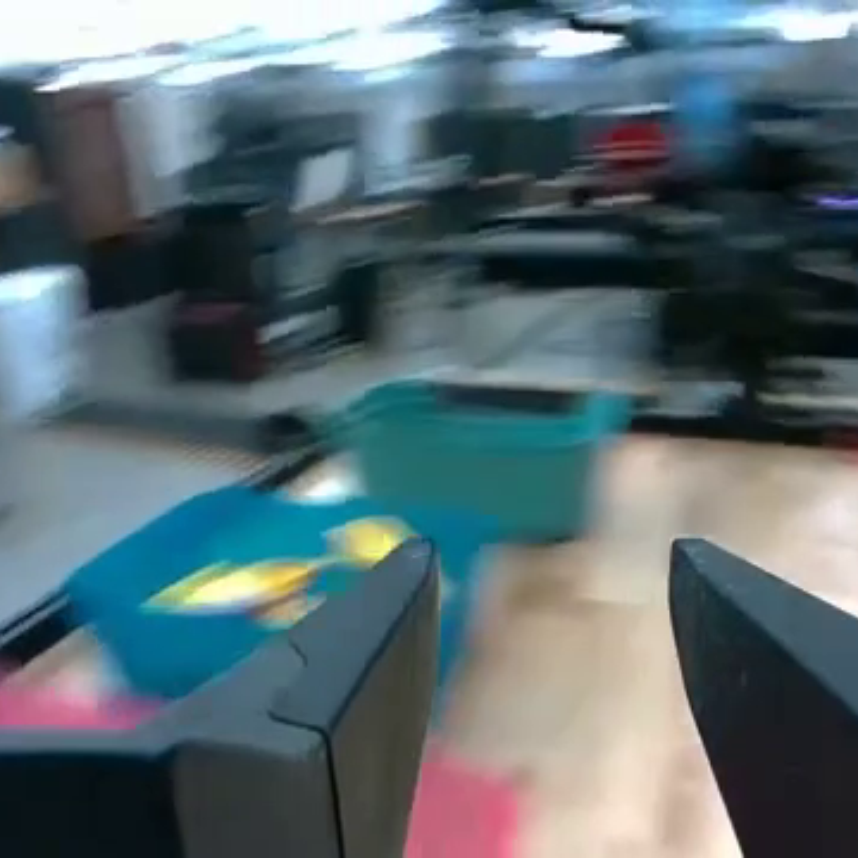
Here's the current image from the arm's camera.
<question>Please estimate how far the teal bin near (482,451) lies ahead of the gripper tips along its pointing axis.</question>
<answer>Approximately 0.383 meters.</answer>
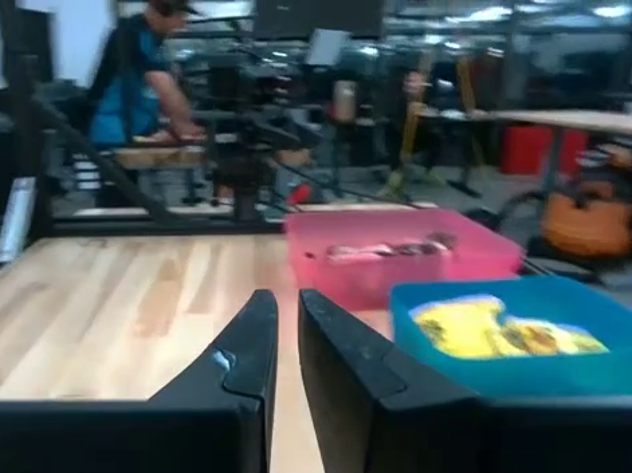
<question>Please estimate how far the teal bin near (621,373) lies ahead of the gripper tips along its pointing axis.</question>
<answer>Approximately 0.163 meters.</answer>
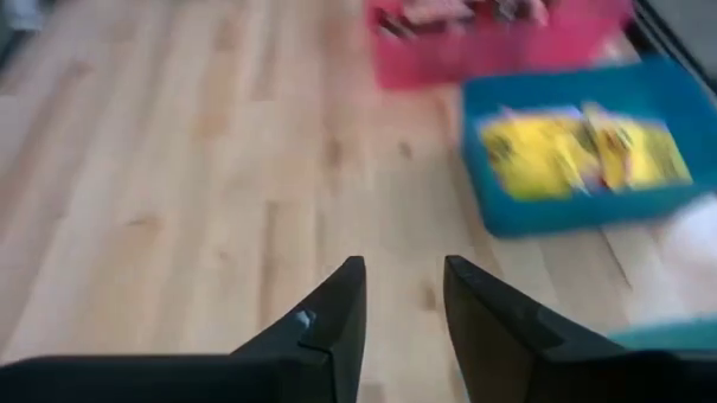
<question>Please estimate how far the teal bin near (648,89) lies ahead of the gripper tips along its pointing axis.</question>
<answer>Approximately 0.251 meters.</answer>
